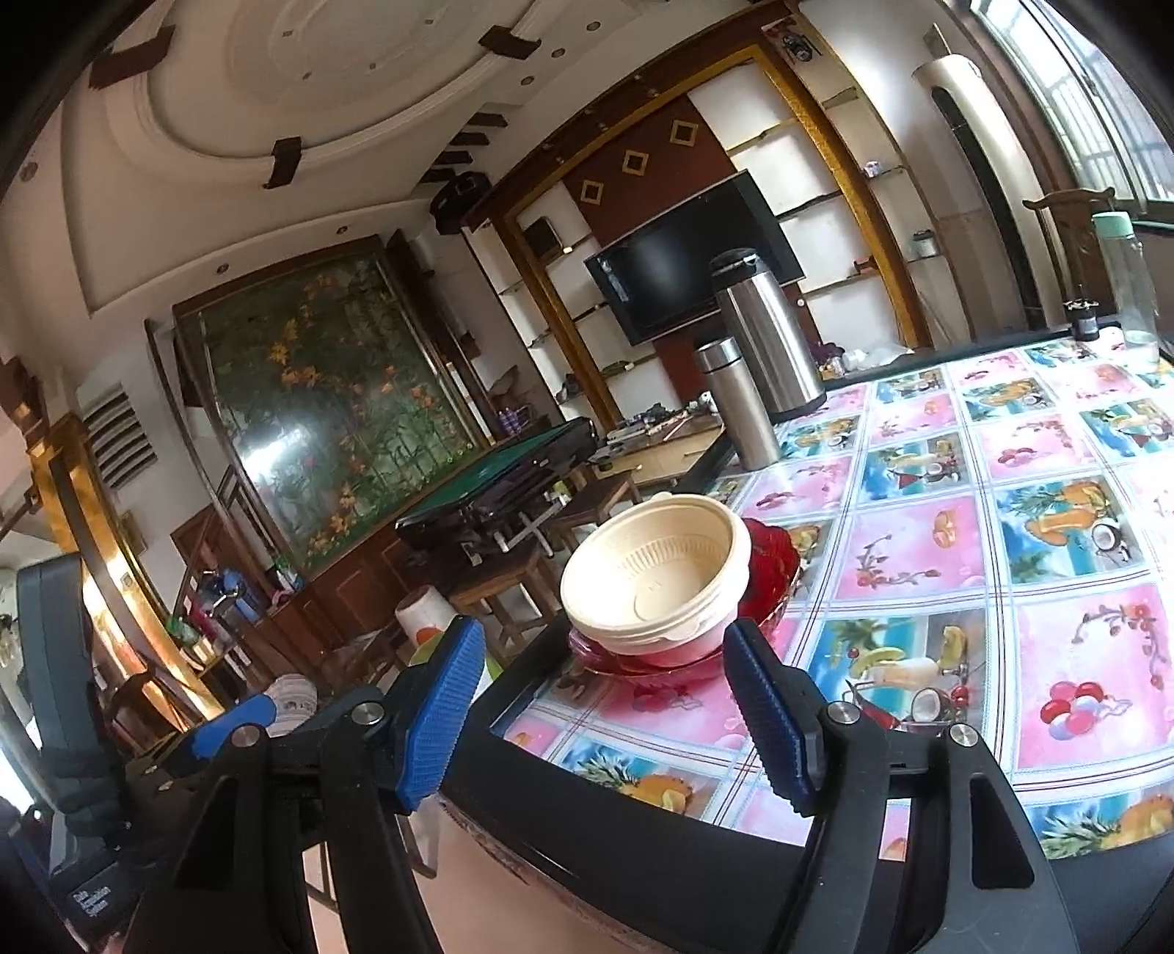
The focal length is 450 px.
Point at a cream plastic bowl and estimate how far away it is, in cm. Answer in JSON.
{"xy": [662, 571], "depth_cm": 38.1}
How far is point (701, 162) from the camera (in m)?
2.027
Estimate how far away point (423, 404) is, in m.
3.336
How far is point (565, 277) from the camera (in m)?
2.987
